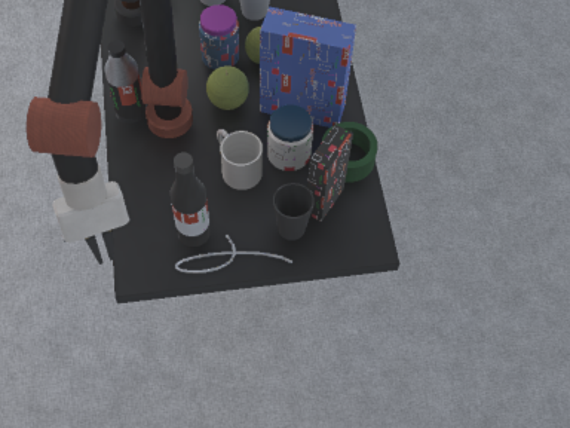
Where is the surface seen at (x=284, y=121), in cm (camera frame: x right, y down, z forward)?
(-0.3, -16.6, 146.6)

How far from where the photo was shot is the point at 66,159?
38.98 inches

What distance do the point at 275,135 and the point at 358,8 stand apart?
1456 mm

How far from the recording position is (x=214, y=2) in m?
1.738

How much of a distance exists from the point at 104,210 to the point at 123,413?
1126 millimetres

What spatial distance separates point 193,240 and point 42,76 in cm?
142.2

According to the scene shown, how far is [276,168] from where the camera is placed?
154.1 cm

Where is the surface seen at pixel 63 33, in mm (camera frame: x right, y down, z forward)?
(-270, -219, 983)

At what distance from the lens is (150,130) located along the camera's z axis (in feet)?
5.164

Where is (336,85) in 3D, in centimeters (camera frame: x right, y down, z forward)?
(9.1, -23.1, 148.2)

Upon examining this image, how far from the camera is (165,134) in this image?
1.556 metres

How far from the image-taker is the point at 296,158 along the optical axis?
59.02 inches

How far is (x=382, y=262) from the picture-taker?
1.446m

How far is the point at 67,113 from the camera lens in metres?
0.957

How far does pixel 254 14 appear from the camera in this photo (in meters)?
1.711
